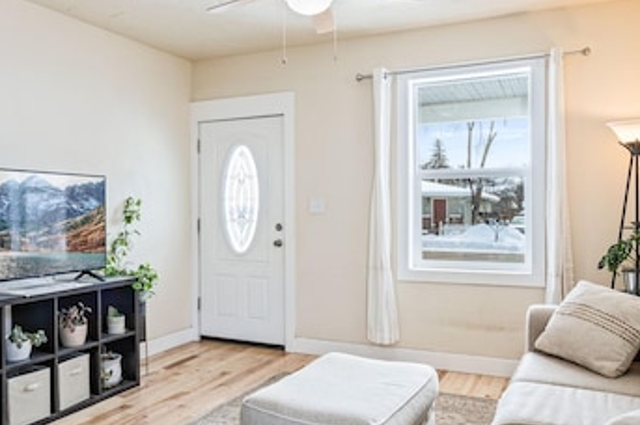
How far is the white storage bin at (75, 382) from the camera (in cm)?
334.6
